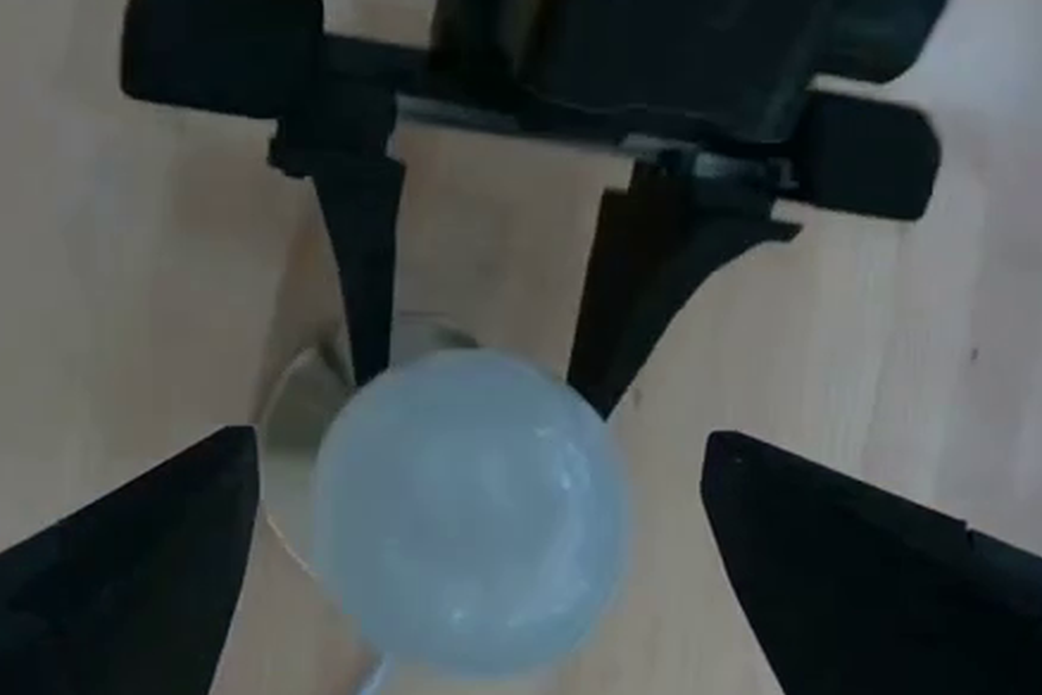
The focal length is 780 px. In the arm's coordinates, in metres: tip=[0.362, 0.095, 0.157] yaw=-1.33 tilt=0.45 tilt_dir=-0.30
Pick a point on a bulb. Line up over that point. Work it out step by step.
Bulb: pixel (469, 510)
Going straight down, the gripper lands at: (437, 435)
Offset right in the image ≈ 0.005 m
Offset up in the image ≈ -0.013 m
Image right, in the arm's axes = (cos(yaw), sin(yaw)) = (cos(-1.33), sin(-1.33)) = (0.238, -0.971)
Image up, in the arm's axes = (-sin(yaw), cos(yaw)) = (0.971, 0.238)
Move = offset right * image right + offset up * image up = 0.005 * (0.238, -0.971) + (-0.013) * (0.971, 0.238) = (-0.011, -0.008) m
Goal = tip + move = (0.362, 0.095) + (-0.011, -0.008) = (0.351, 0.087) m
Length of the move = sqrt((-0.011)^2 + (-0.008)^2) = 0.014 m
Lined up before moving (within 0.02 m)? 0.014 < 0.02, so yes
